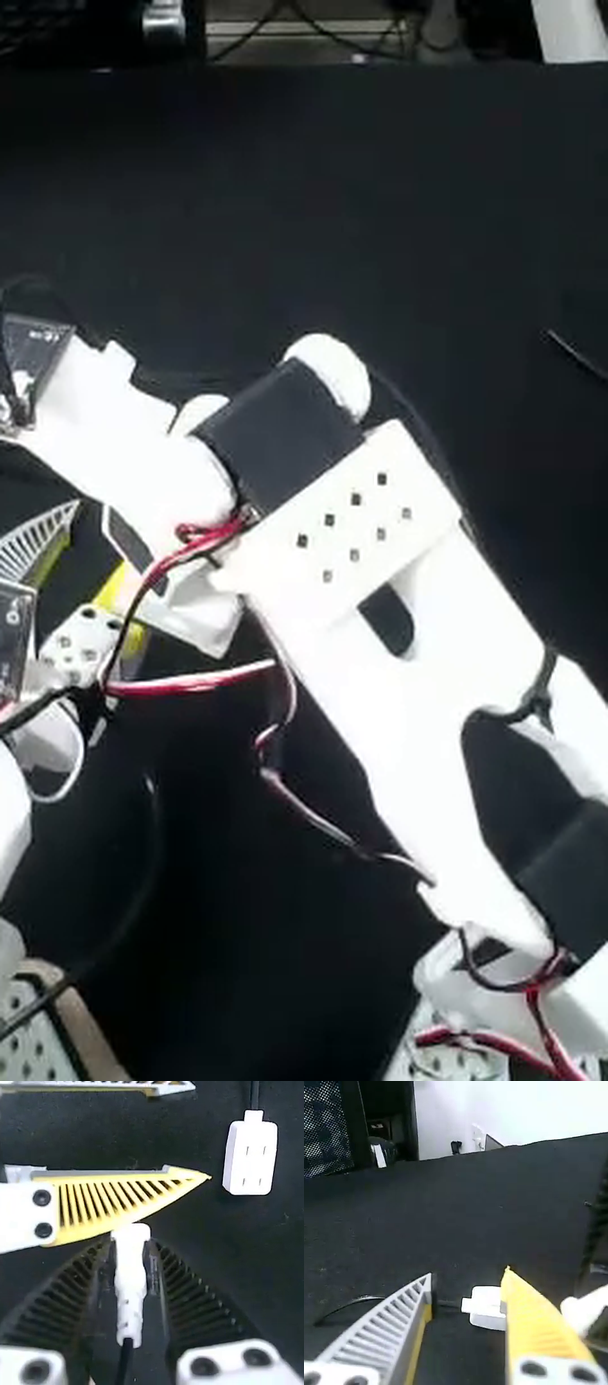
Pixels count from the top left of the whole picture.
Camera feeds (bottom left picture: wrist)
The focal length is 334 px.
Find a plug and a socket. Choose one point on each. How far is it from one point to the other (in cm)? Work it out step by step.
Plug: pixel (128, 1289), depth ≈ 12.1 cm
Socket: pixel (251, 1158), depth ≈ 23.1 cm
Offset in the image plane ≈ 9.9 cm
Depth offset = 23.1 − 12.1 = 11.0 cm
Straight-line distance = √(offset in the image plane² + depth offset²) = √(9.9² + 11.0²) = 14.8 cm
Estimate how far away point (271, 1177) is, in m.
0.257
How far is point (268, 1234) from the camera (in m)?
0.269
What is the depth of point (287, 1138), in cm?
24.9
